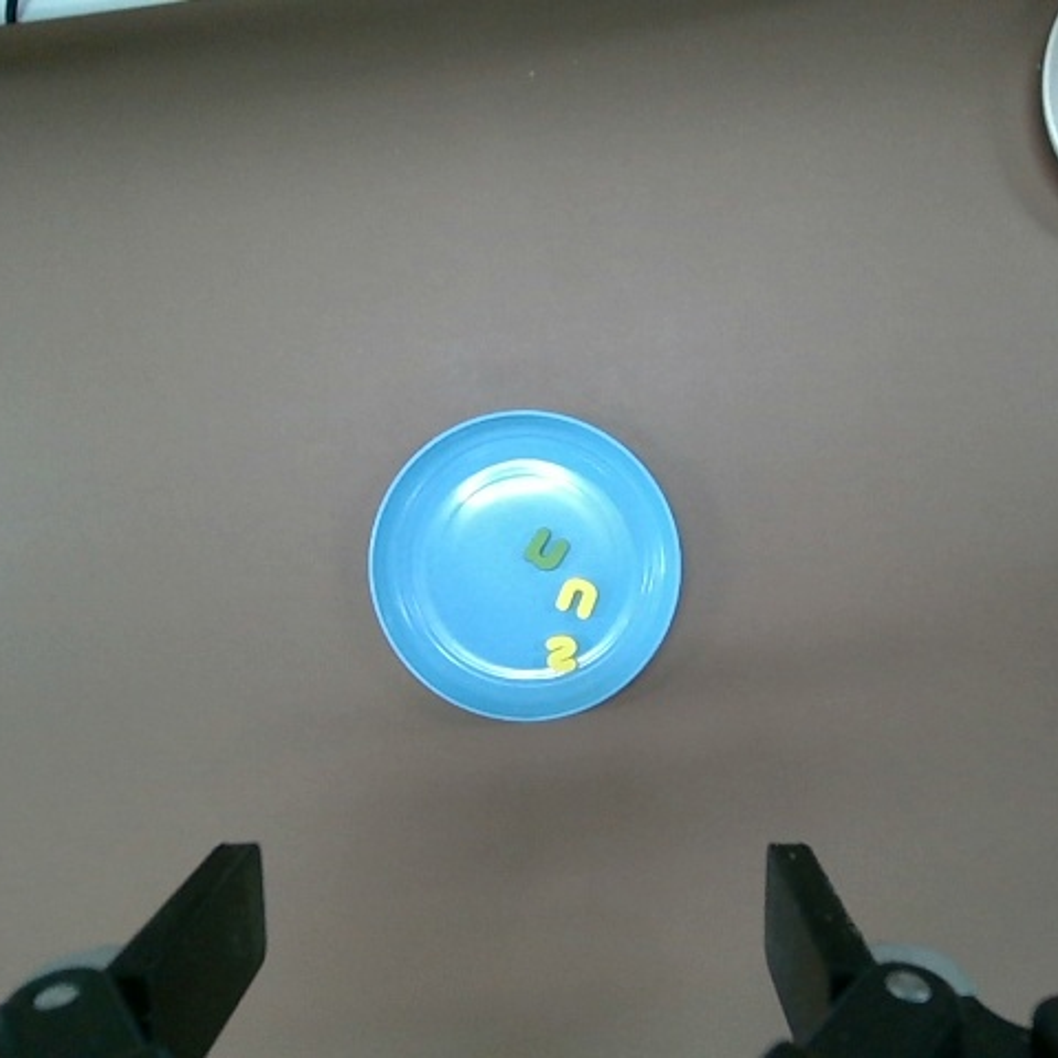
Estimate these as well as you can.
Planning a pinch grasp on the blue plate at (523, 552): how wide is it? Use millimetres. I'd put it at 198 millimetres.
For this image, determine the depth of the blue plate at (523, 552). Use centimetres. Looks like 56.0 centimetres.
